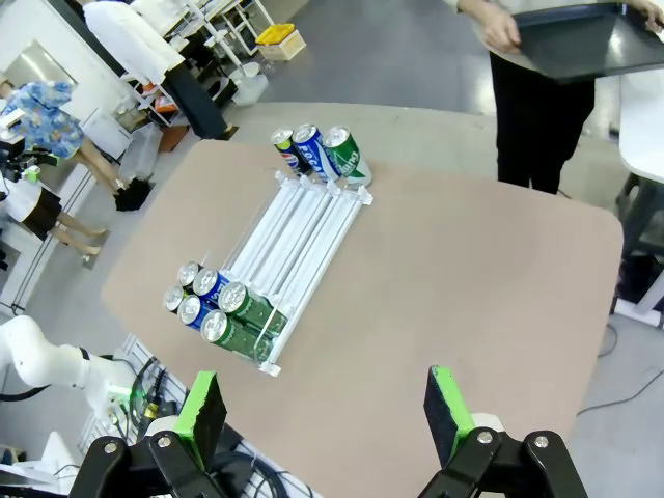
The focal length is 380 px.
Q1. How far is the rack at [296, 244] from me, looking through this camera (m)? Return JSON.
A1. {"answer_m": 0.744}

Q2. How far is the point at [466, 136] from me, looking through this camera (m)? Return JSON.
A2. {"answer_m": 1.828}

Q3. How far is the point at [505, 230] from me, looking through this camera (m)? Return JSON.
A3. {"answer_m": 0.577}

